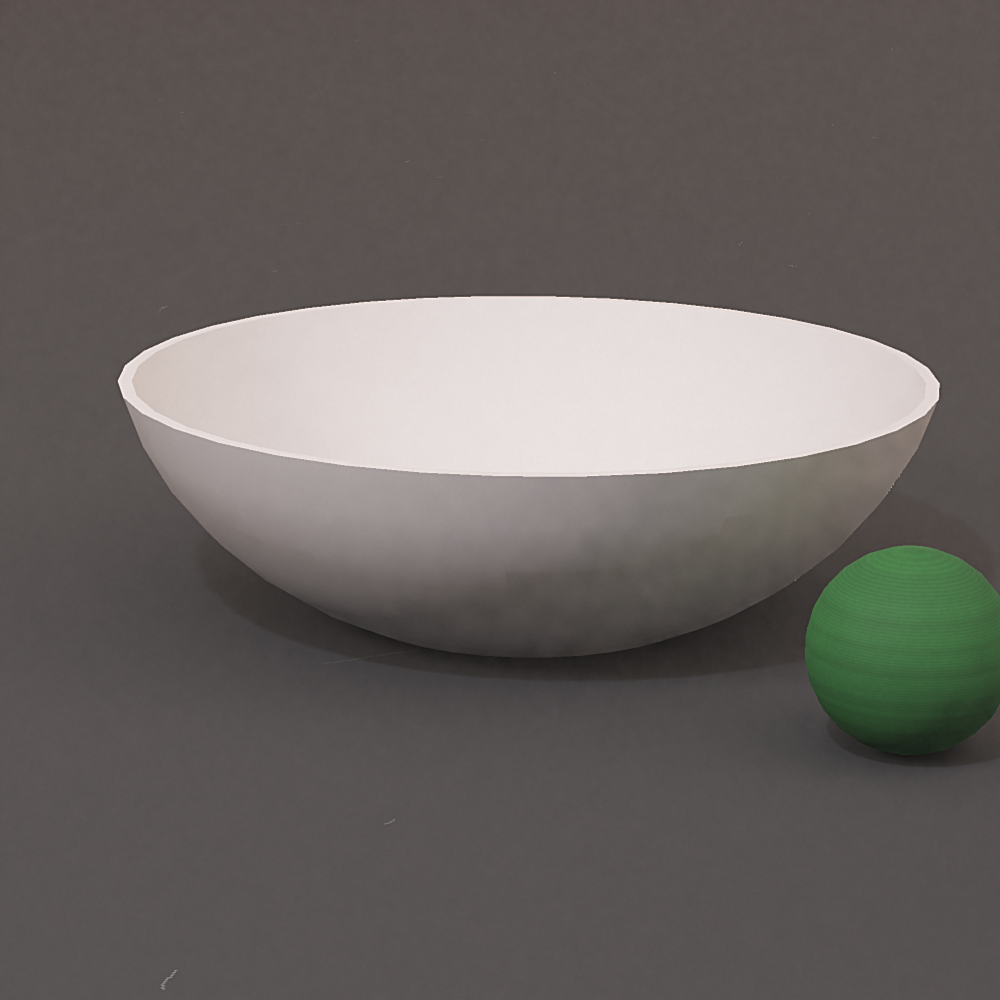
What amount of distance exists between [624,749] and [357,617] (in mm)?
75

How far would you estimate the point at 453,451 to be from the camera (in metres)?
0.74

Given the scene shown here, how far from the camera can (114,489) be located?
0.78 metres

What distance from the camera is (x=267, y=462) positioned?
595mm

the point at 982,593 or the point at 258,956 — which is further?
the point at 982,593

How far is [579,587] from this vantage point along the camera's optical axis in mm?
598

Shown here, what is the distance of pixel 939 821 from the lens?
0.55 meters

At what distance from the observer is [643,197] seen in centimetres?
124.7

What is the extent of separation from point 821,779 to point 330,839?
9.8 centimetres

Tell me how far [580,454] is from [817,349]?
0.07 metres

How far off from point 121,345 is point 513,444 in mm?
246

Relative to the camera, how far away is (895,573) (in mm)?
567

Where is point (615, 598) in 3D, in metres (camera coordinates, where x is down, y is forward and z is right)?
(0.020, 0.604, 0.024)

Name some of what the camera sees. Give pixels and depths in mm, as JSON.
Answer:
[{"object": "ball", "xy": [906, 650], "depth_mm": 560}]

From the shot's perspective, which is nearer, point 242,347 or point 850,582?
point 850,582

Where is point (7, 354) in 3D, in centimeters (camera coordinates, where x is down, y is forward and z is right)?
(-4.6, 93.5, -15.6)

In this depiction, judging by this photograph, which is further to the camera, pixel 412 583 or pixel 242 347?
pixel 242 347

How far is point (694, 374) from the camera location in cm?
73.8
